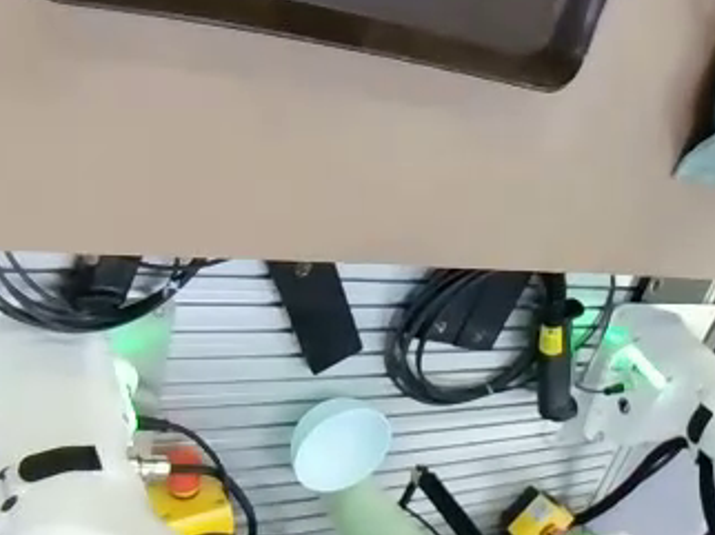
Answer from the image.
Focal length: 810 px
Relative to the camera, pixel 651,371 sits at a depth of 1006 millimetres.
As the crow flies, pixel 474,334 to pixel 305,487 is 252 millimetres.
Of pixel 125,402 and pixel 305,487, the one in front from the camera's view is pixel 125,402.
